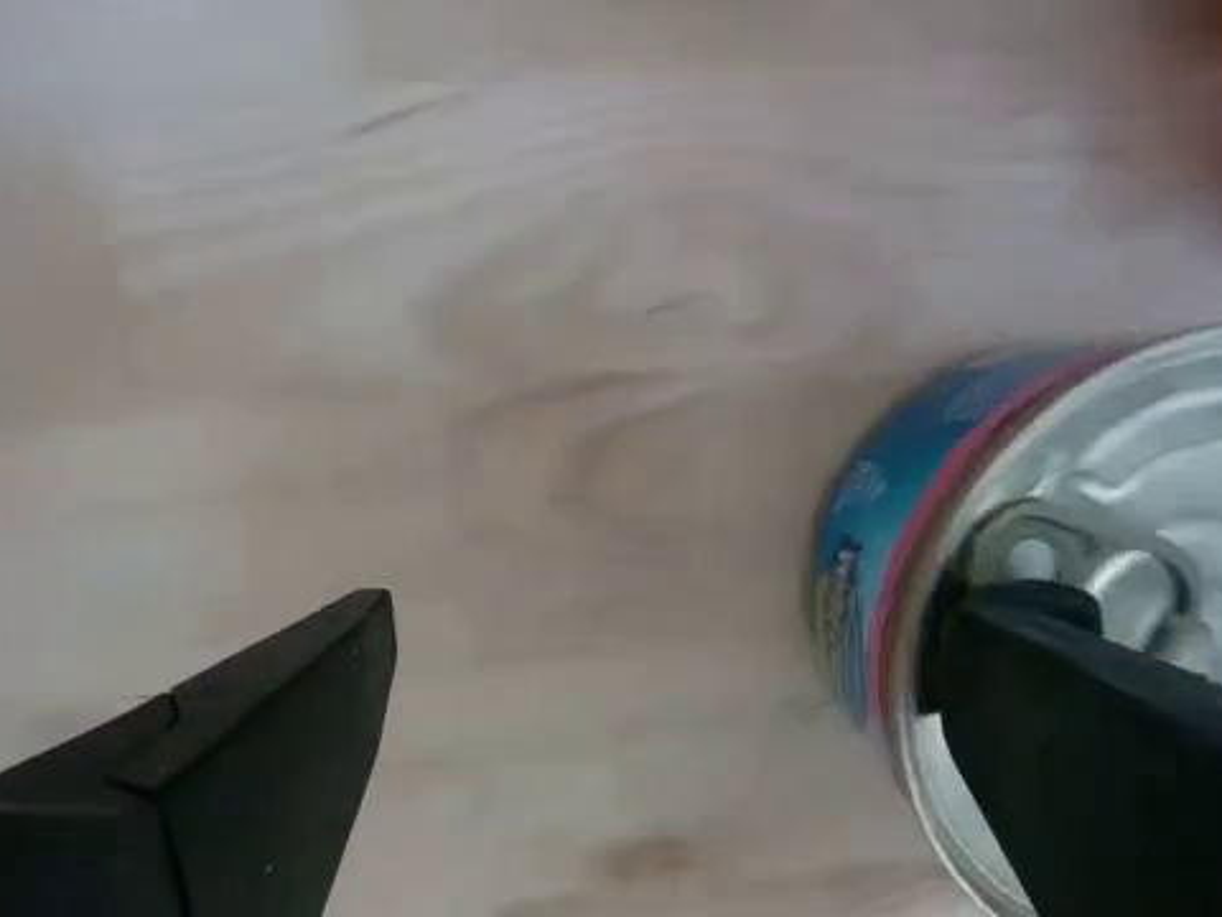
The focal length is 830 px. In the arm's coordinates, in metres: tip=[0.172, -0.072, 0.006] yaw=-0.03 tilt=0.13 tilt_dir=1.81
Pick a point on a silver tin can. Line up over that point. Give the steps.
Silver tin can: at (1195, 436)
Where the gripper would land: (641, 552)
Gap right in the image ≈ 0.067 m
Gap up in the image ≈ 0.024 m
Image right, in the arm's axes = (cos(yaw), sin(yaw)) = (cos(-0.03), sin(-0.03)) = (1.000, -0.030)
Image up, in the arm's axes = (-sin(yaw), cos(yaw)) = (0.030, 1.000)
Move = gap right · image right + gap up · image up = 0.067 · (1.000, -0.030) + 0.024 · (0.030, 1.000) = (0.068, 0.022) m
Goal = tip + move = (0.172, -0.072) + (0.068, 0.022) = (0.240, -0.050) m
Length of the move = √(0.068² + 0.022²) = 0.071 m
Lined up already (within 0.02 m)? 0.071 ≥ 0.02, so no
